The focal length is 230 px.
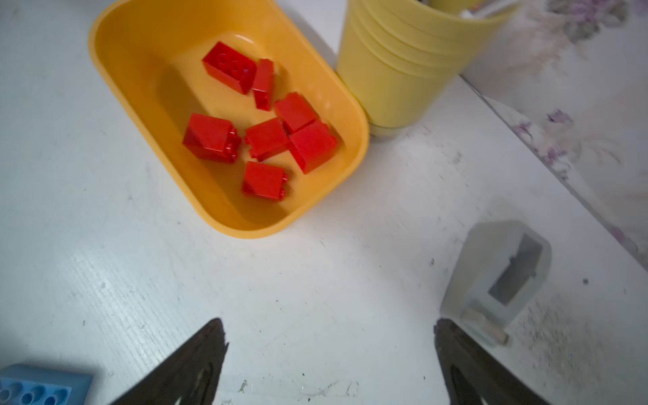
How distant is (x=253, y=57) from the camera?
0.278 m

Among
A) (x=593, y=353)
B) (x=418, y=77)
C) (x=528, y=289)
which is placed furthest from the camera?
(x=593, y=353)

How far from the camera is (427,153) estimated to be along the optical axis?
0.285 m

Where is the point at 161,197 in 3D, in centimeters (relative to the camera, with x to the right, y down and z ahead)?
(-17.0, -0.2, 23.1)

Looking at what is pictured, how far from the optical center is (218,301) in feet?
0.710

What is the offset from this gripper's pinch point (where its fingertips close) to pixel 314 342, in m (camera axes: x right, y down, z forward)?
(-0.011, 0.078, 0.126)

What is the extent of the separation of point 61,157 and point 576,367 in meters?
0.583

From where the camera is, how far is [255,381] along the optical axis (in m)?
0.206

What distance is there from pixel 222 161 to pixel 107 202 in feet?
0.378

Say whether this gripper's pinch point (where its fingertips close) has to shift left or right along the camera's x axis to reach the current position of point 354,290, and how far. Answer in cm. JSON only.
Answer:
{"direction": "right", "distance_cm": 2.9}

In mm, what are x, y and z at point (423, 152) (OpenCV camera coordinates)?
(121, -57, 285)

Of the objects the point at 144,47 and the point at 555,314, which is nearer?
the point at 144,47

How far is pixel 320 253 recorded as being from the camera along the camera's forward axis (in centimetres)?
23.9

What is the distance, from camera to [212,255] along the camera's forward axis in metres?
0.225

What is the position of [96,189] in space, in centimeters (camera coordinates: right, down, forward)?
(-23.0, -1.0, 22.5)

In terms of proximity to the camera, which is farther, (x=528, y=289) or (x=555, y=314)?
(x=555, y=314)

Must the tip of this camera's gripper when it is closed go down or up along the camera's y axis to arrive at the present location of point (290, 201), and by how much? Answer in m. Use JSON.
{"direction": "up", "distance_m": 0.049}

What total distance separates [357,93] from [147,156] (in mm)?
225

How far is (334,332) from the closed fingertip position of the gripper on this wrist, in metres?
0.148

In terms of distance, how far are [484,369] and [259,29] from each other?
0.323m

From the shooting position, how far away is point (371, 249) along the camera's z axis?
0.248 meters

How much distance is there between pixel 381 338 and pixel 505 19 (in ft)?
0.837

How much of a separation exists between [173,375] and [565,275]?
393mm

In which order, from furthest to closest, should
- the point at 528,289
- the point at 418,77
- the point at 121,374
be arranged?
the point at 528,289, the point at 121,374, the point at 418,77

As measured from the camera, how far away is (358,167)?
0.878 feet

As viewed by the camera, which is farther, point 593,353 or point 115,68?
point 593,353

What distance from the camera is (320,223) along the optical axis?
24.7cm
